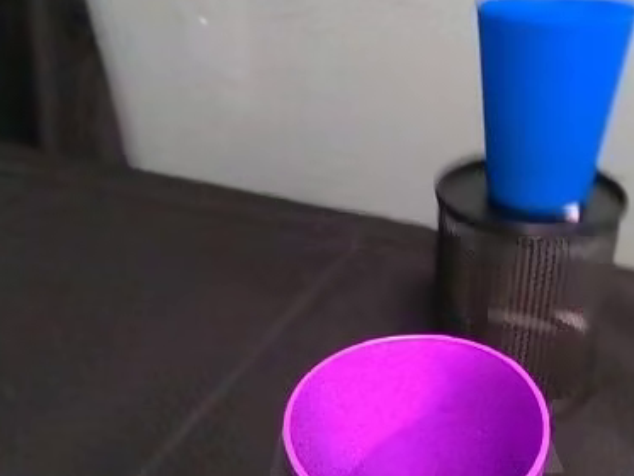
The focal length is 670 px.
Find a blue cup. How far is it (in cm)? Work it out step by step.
Pixel: (553, 48)
Edge pixels: (483, 103), (611, 103)
Size in the image = 611 - 483 = 128 px
Physical size ~ 5.0 cm
Distance from the camera = focal length * physical size / size in the image = 670 * 5.0 / 128 = 26.2 cm
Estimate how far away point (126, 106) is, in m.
0.946
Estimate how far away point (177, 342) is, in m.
0.360
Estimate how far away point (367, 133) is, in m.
0.779
